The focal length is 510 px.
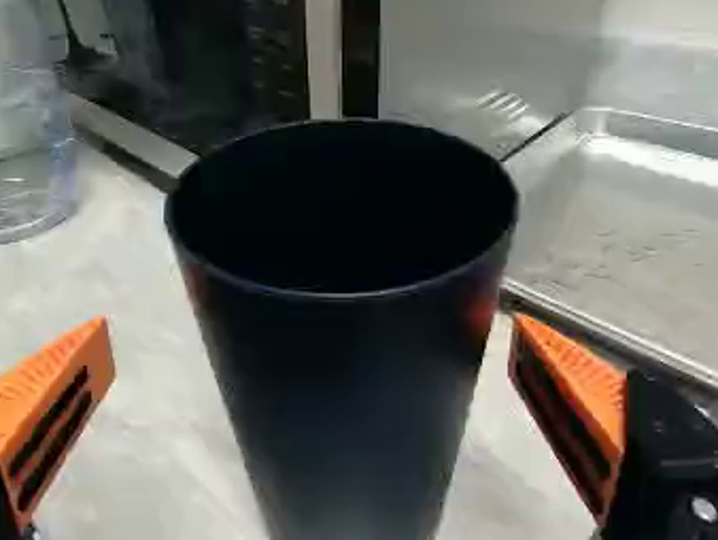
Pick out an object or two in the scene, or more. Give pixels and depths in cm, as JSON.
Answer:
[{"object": "black cup", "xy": [345, 398], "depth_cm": 11.5}, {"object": "bench", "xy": [139, 504], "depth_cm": 23.4}, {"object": "tray", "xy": [691, 249], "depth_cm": 38.3}]

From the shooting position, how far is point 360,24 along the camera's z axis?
9.04 inches

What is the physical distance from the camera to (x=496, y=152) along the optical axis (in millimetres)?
418

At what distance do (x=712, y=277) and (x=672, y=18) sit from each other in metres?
0.299

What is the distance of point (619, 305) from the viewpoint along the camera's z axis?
334 mm

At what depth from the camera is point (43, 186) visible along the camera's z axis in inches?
15.24

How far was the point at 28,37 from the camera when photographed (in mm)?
333

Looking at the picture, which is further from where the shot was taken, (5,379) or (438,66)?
(438,66)

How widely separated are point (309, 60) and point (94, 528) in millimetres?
240

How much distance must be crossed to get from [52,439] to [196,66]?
252 millimetres

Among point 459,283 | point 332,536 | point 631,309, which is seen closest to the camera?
point 459,283

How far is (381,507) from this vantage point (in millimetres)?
152

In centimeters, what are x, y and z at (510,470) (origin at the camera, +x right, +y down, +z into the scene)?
(6.8, 9.1, 25.1)

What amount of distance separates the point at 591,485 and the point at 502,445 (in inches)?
4.85

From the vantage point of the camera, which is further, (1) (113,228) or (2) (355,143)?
(1) (113,228)

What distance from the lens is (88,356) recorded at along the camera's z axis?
159 mm

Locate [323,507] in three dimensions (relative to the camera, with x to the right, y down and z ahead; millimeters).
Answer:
(-11, 67, 151)

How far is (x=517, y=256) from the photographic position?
37.5 centimetres
